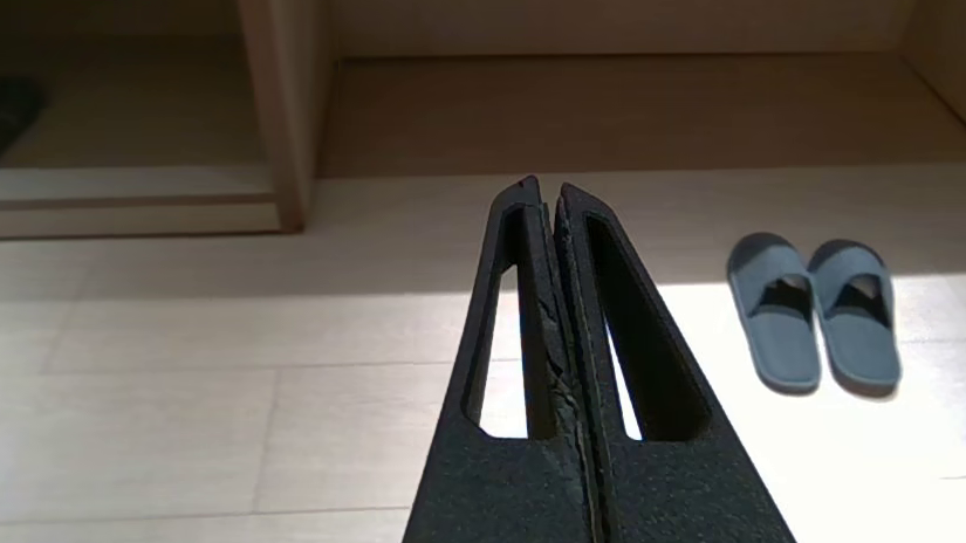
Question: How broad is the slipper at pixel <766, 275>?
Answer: about 97 mm

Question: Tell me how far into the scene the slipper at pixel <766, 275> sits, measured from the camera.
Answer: about 999 mm

